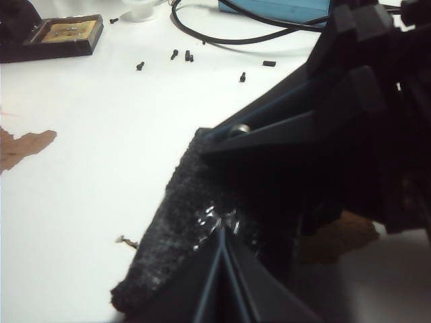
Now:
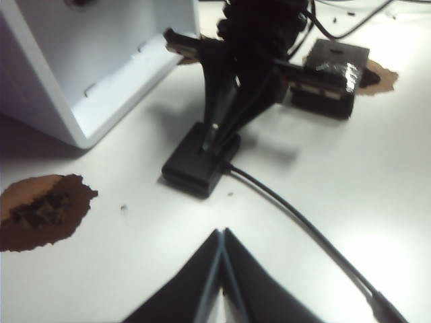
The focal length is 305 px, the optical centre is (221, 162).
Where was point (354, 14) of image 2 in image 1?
[275, 66]
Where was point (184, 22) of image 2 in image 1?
out of view
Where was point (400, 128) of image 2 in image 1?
out of view
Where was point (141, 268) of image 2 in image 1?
out of view
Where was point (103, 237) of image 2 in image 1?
out of view
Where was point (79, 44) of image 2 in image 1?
out of view
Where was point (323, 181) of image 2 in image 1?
out of view
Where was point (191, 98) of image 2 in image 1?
out of view
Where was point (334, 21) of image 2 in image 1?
[243, 83]
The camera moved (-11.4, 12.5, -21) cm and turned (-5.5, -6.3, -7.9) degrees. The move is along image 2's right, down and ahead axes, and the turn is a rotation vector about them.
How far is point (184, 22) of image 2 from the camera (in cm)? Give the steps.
Match in image 1: out of view, so can't triangulate
Depth ≈ 42.1 cm
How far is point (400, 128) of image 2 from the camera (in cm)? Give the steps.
Match in image 1: out of view, so can't triangulate
Depth ≈ 32.7 cm
